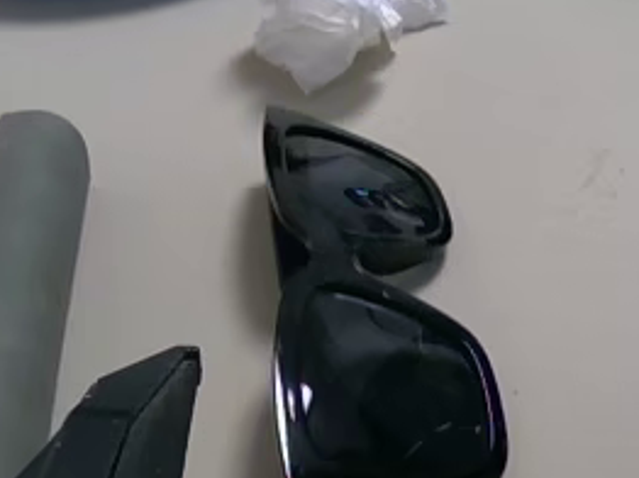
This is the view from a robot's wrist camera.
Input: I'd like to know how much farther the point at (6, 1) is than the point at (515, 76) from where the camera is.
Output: about 80 millimeters
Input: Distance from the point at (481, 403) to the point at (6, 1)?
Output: about 301 millimeters
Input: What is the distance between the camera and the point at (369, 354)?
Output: about 215 millimeters
